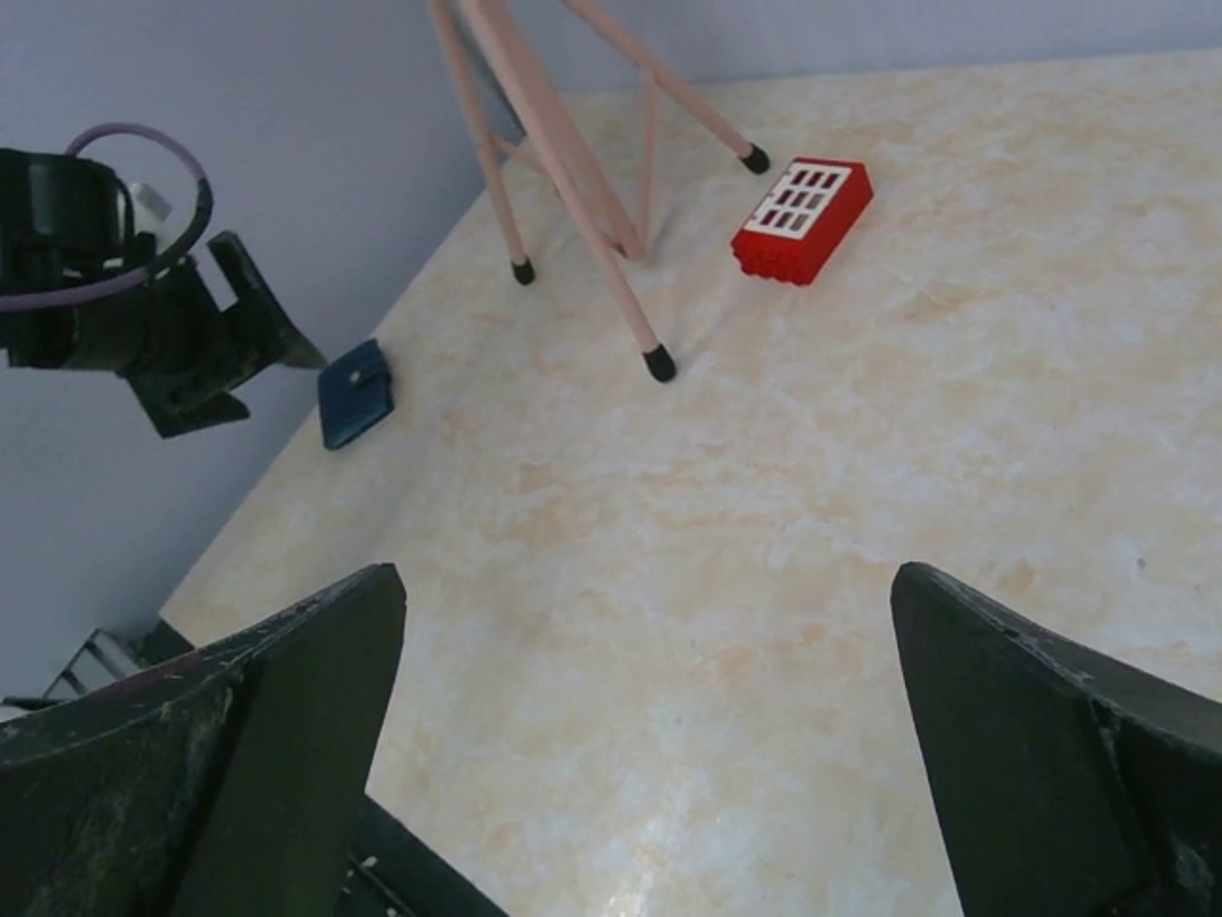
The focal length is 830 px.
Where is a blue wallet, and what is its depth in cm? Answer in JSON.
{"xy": [356, 381], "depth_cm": 78.2}
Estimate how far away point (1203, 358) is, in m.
0.449
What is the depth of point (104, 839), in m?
0.068
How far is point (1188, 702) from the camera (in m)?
0.088
